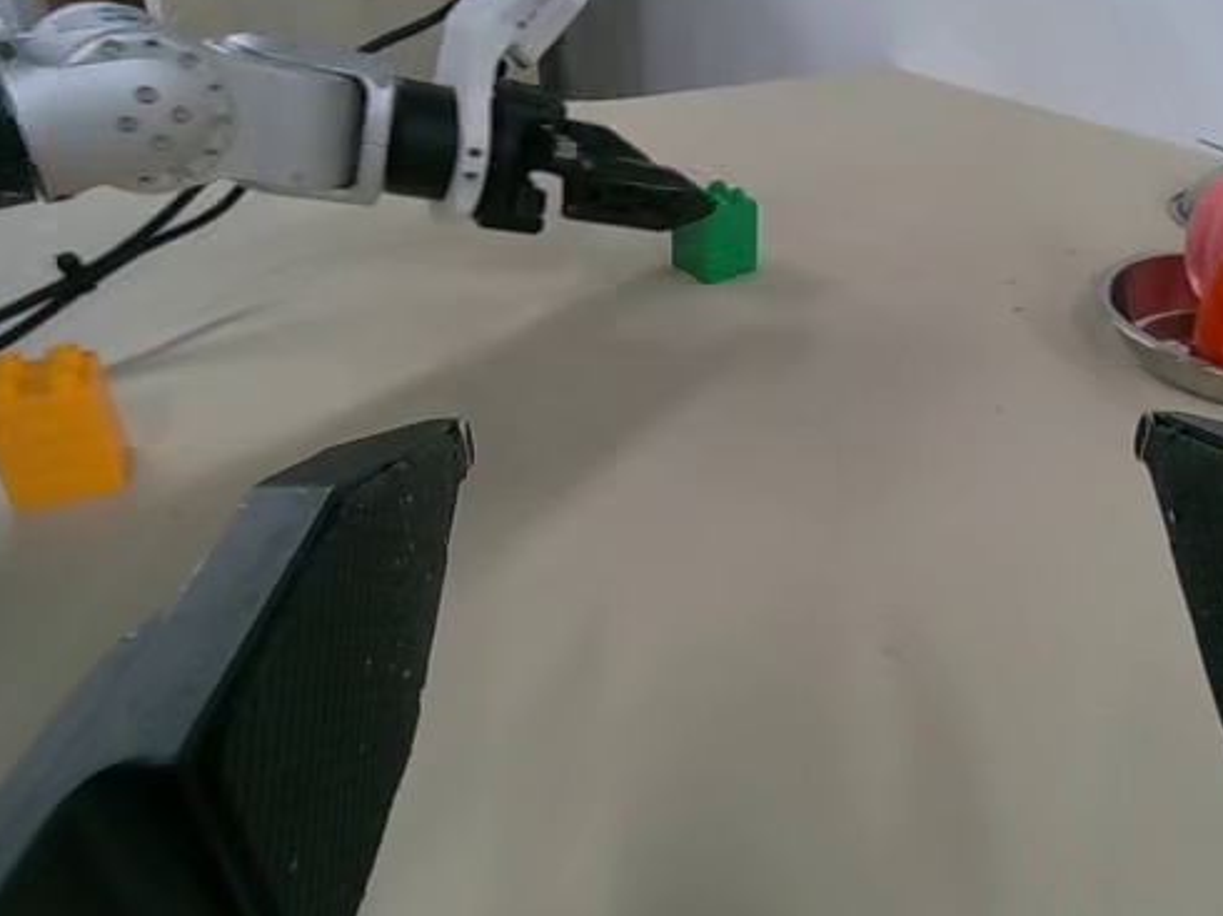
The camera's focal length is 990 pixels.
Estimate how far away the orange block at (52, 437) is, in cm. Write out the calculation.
True span ~ 4.6 cm
Edge pixels: (34, 360), (68, 501)
Apparent span = sqrt((68 - 34)**2 + (501 - 360)**2) = 145 px
Depth = focal length * true span / apparent span = 990 * 4.6 / 145 = 31.4 cm
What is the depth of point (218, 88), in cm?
33.5
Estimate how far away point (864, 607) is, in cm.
27.7
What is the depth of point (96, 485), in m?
0.316
